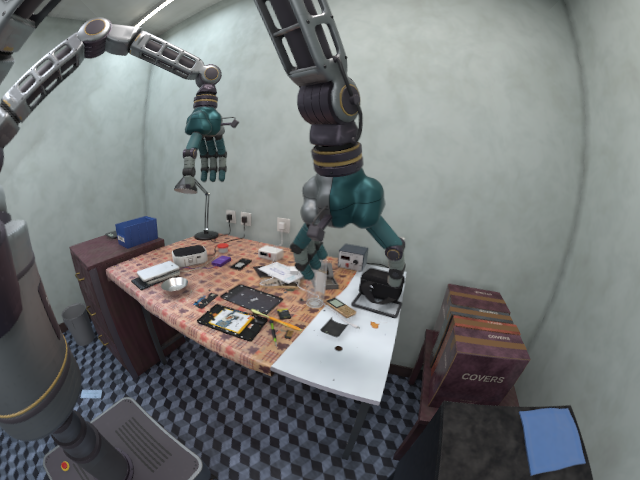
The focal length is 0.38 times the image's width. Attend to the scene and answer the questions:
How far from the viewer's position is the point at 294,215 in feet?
4.520

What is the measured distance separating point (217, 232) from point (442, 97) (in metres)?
1.540

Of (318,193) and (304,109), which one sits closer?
(304,109)

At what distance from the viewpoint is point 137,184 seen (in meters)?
1.829

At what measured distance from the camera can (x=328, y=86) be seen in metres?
0.286

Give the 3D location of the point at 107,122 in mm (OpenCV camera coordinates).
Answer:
(-1805, -998, 1357)

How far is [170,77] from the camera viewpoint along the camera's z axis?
4.856 ft

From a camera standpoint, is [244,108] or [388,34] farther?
[244,108]

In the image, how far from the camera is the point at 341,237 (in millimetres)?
1307

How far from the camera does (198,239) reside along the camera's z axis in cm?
142.2

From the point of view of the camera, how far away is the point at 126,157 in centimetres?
164.5

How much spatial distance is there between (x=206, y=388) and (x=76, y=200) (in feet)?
5.788

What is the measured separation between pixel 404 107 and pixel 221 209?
1.289m

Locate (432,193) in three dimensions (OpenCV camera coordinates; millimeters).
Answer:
(535, -221, 1070)

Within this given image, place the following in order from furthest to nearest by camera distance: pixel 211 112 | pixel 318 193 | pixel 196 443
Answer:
pixel 196 443 → pixel 211 112 → pixel 318 193

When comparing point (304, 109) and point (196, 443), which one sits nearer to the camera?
point (304, 109)

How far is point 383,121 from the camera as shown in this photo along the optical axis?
3.484 feet

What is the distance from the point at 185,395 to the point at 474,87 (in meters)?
2.240

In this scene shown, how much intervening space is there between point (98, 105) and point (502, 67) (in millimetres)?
2773

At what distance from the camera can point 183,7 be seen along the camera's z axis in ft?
3.603

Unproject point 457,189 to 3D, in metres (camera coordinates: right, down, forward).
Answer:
(0.648, -0.238, 1.017)

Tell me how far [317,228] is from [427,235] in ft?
3.100

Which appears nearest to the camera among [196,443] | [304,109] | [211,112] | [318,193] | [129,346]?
[304,109]
